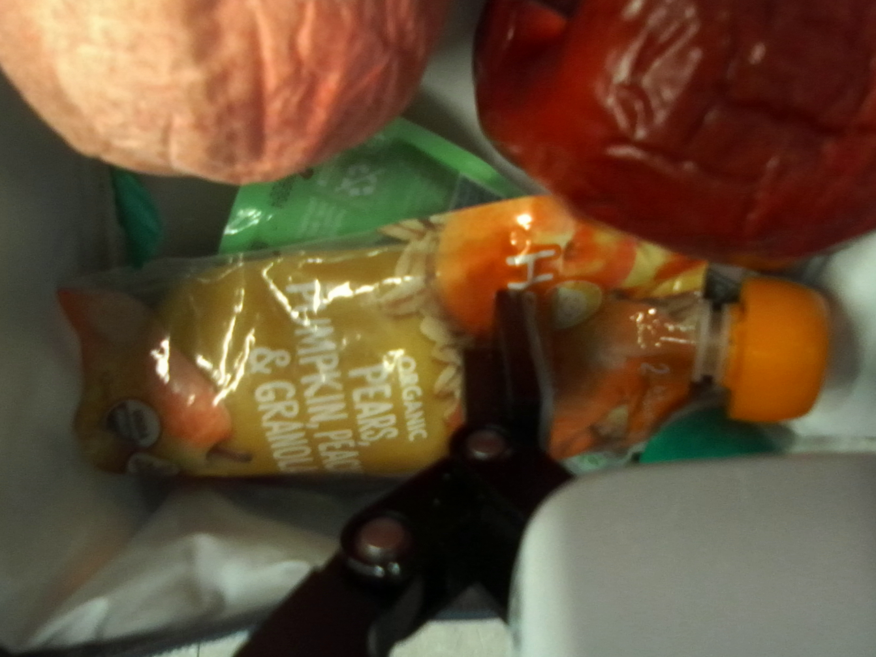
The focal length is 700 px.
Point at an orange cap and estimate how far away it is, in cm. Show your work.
Pixel: (777, 335)
Endpoints: (771, 422), (781, 279)
Apparent size = sqrt((781 - 771)^2 + (422 - 279)^2) = 143 px
Actual size ≈ 3.2 cm
Distance from the camera = focal length * actual size / apparent size = 700 * 3.2 / 143 = 15.7 cm
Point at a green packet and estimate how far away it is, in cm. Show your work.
Pixel: (407, 176)
Endpoints: (231, 211), (471, 154)
Apparent size = sqrt((471 - 231)^2 + (211 - 154)^2) = 247 px
Actual size ≈ 5.3 cm
Distance from the camera = focal length * actual size / apparent size = 700 * 5.3 / 247 = 15.0 cm
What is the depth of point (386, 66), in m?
0.093
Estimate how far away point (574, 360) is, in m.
0.162
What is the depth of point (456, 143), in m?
0.155
